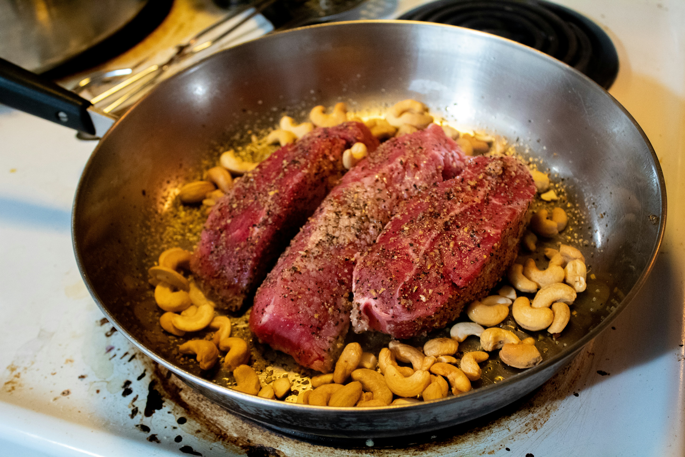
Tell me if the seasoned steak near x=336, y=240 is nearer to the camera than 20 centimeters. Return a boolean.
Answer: False
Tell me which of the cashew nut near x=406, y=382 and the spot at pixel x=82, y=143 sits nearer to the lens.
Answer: Pretty sure it's the cashew nut near x=406, y=382.
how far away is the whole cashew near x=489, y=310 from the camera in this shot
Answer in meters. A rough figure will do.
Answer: That's 0.36 meters.
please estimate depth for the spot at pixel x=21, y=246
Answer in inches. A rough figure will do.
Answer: 17 inches.
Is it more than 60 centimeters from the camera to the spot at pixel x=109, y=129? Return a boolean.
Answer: False
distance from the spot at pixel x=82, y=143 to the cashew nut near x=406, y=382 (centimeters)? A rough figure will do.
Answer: Roughly 33 centimeters in a straight line.
